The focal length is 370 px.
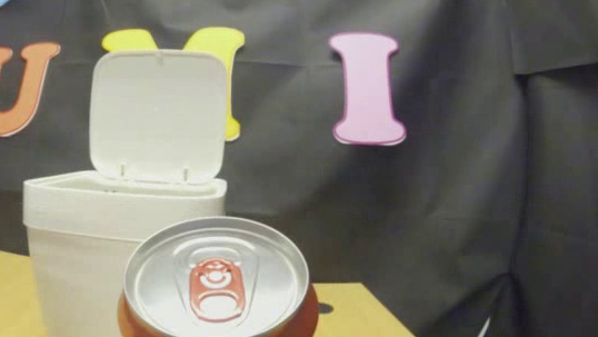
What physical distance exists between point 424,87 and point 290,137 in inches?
13.84

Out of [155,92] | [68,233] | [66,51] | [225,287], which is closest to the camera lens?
[225,287]

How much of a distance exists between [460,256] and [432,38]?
0.606m

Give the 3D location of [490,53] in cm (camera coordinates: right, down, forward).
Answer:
(51.5, -33.6, 78.2)

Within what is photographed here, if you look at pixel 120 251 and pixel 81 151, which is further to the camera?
pixel 81 151

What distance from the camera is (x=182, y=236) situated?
108mm

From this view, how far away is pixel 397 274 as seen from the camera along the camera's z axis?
0.810m

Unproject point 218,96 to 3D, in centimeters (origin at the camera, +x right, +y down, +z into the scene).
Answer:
(-10.4, -11.0, 45.2)

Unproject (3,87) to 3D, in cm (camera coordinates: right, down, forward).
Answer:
(-77.5, -27.1, 68.4)

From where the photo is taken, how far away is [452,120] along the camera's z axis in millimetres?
797

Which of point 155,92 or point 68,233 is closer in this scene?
point 68,233

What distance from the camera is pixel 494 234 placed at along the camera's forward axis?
0.799 m

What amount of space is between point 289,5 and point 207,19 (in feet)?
0.678

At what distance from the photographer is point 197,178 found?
463mm

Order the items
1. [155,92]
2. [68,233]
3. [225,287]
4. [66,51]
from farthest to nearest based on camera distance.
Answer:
[66,51] > [155,92] > [68,233] > [225,287]

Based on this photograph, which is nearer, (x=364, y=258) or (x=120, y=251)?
(x=120, y=251)

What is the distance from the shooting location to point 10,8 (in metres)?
0.684

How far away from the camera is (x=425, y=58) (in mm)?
784

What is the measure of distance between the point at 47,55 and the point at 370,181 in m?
0.894

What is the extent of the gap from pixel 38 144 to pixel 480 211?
3.667ft

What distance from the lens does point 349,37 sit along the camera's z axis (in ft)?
2.568

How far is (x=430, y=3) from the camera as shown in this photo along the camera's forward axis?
0.772 m

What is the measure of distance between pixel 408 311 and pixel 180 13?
1019 mm
